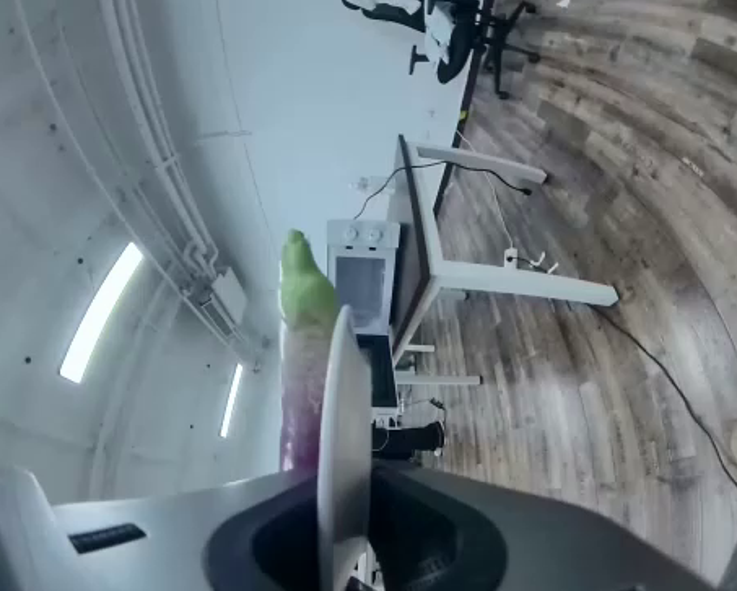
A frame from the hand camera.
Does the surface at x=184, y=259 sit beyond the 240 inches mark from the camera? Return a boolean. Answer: False
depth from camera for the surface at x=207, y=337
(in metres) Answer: Approximately 3.647 metres
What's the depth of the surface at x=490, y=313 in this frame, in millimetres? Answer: Approximately 1566 millimetres
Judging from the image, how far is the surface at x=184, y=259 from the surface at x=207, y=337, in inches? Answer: Approximately 61.2 inches
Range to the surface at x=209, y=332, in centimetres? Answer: Approximately 369.6 centimetres
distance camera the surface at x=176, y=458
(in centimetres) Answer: Approximately 252.7 centimetres
